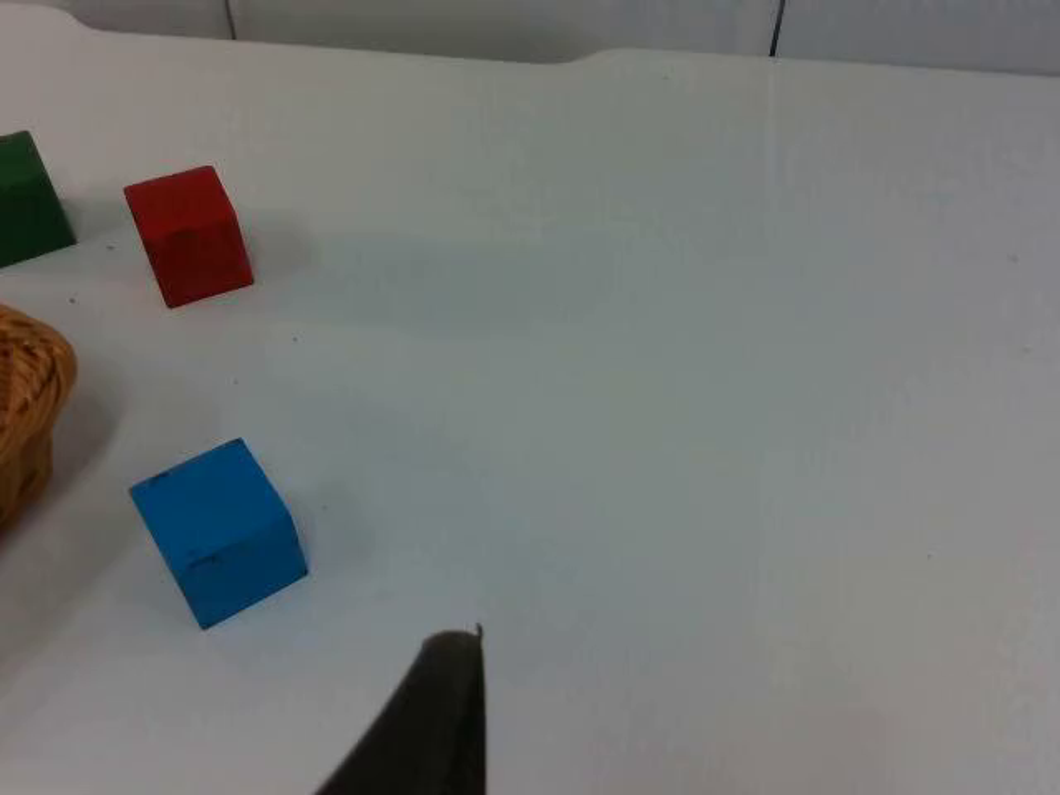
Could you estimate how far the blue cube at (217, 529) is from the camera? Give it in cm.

Roughly 40.2 centimeters from the viewpoint.

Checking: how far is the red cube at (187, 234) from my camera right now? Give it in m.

That's 0.523 meters.

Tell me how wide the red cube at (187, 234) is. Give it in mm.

I'd put it at 49 millimeters.

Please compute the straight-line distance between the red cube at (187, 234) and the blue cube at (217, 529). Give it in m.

Approximately 0.193 meters.

